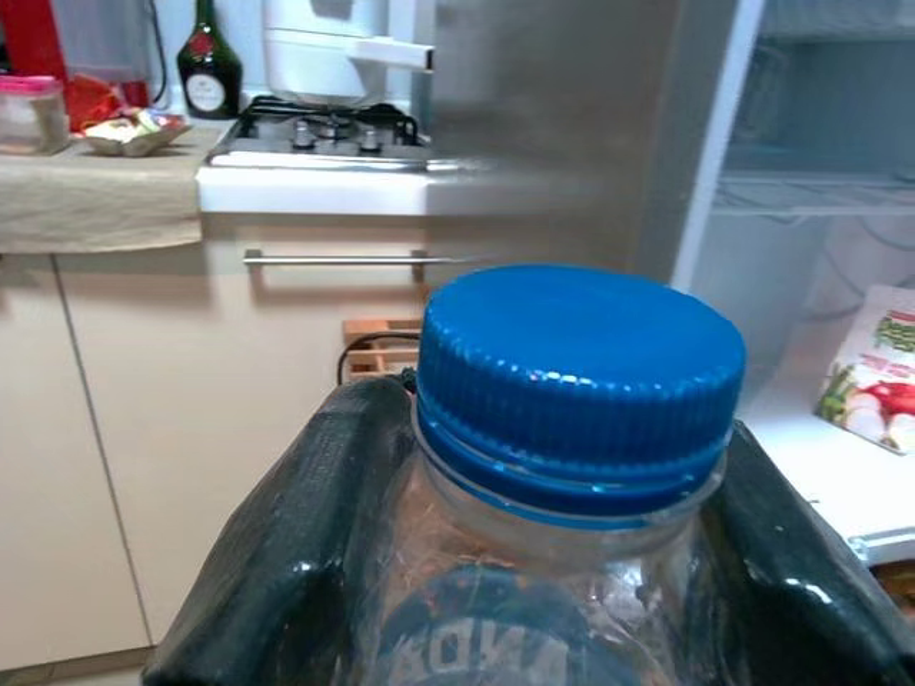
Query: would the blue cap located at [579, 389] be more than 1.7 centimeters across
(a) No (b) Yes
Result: (b) Yes
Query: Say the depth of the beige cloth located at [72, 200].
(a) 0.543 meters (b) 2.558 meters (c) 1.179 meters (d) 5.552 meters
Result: (a) 0.543 meters
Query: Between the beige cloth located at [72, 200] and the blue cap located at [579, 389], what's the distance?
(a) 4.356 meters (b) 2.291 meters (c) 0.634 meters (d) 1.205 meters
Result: (c) 0.634 meters
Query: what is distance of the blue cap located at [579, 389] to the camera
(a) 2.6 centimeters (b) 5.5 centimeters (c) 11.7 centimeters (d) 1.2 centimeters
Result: (b) 5.5 centimeters
